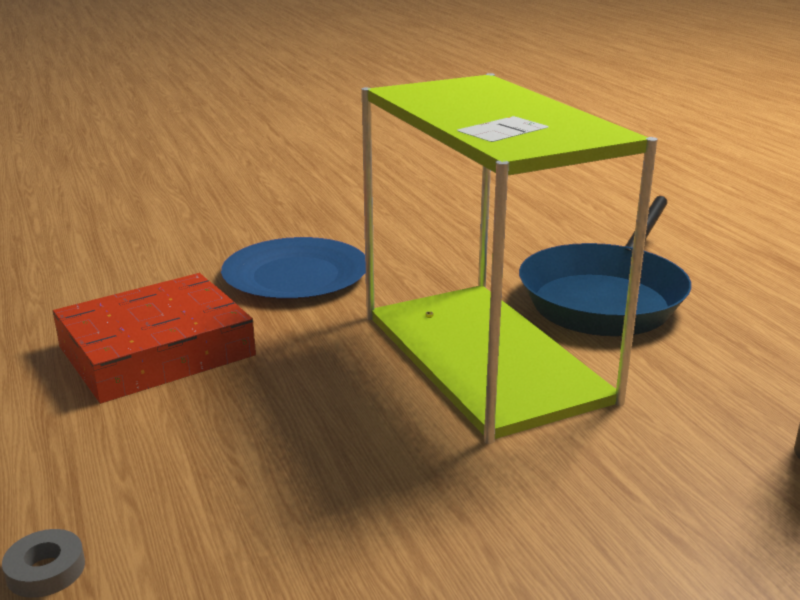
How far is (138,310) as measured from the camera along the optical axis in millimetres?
1188

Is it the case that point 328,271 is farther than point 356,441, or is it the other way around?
point 328,271

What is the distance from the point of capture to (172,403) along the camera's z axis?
1.092 meters

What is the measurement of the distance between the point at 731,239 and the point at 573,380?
1.919 ft

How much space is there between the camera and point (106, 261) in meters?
1.464

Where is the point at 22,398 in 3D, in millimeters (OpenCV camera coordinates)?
(-453, 118, 1103)

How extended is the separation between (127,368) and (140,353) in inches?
0.91

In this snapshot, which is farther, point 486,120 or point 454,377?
point 454,377

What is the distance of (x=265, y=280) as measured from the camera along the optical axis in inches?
54.70

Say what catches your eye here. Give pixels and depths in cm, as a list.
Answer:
- pan (603, 284): 137.3 cm
- plate (294, 267): 143.1 cm

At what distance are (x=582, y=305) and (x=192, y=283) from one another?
1.798ft

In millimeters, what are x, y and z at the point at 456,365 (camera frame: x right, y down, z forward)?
(70, 81, 1141)

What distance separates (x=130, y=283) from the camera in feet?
4.563

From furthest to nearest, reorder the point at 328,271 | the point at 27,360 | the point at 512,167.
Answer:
the point at 328,271, the point at 27,360, the point at 512,167

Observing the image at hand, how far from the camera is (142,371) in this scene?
1107mm

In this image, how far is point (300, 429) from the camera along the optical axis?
1.043 m

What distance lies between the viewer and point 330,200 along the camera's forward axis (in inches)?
67.36

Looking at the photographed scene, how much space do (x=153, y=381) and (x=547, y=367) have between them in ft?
1.586
